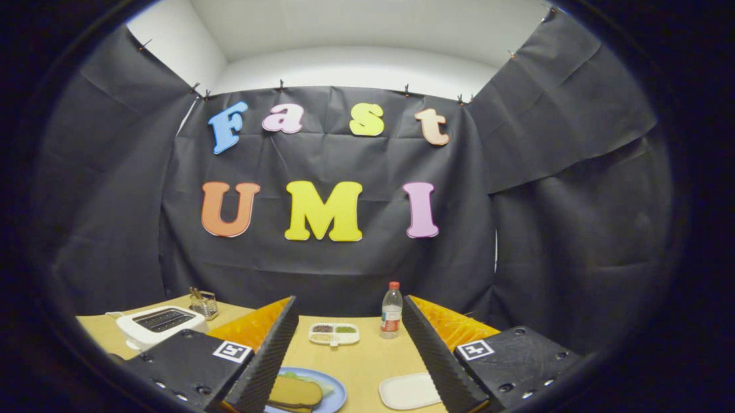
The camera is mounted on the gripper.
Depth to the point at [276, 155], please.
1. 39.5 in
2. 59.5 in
1
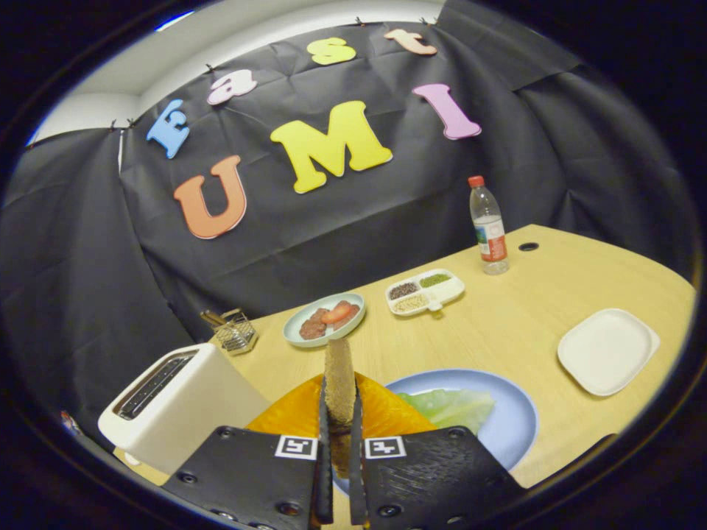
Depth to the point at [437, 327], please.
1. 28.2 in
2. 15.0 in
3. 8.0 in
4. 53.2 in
2
